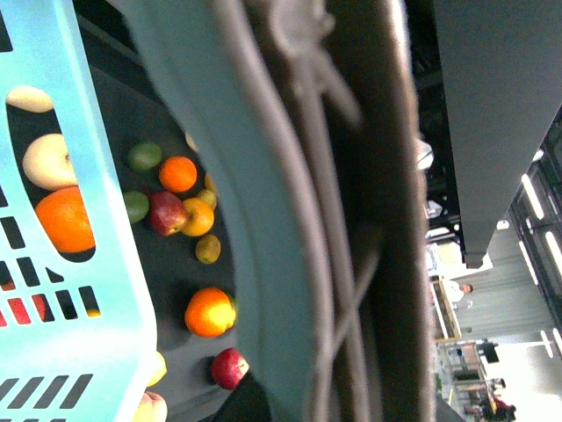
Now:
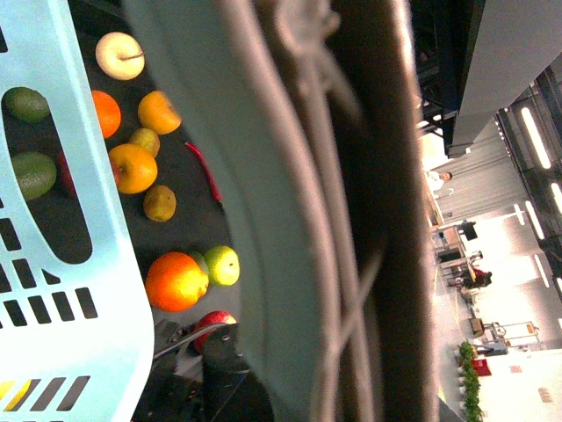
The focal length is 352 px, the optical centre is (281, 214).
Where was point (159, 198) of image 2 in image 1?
[209, 244]
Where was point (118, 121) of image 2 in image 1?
[193, 181]
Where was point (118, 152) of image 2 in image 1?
[189, 203]
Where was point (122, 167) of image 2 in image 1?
[190, 214]
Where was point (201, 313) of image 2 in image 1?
[221, 348]
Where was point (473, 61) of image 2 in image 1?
[459, 175]
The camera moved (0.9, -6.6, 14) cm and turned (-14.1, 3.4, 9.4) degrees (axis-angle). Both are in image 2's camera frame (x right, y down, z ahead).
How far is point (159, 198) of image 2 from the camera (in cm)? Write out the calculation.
Match in image 1: (209, 244)
Lens distortion: small
With the camera's turn undone = (209, 244) rotated by (14.1, -3.4, -9.4) degrees = (185, 170)
Disparity in y = 170 - 198 = -28 px
Pixels from centre = 170 - 214 = -44 px
Depth = (focal length * move down - pixels from centre * move ahead) / disparity = (352 * (-6.6) - (-44) * 14) / (-28) = (-2323.2 - (-616)) / (-28) = -1707.2 / (-28) = 61.0 cm
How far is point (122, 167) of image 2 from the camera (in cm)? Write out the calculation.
Match in image 1: (190, 214)
Lens distortion: small
With the camera's turn undone = (190, 214) rotated by (14.1, -3.4, -9.4) degrees = (159, 143)
Disparity in x = 159 - 122 = 37 px
Pixels from centre = 159 - 281 = -122 px
Depth = (focal length * move right - pixels from centre * move ahead) / disparity = (352 * 0.9 - (-122) * 14) / 37 = (316.8 - (-1708)) / 37 = 2024.8 / 37 = 54.7 cm
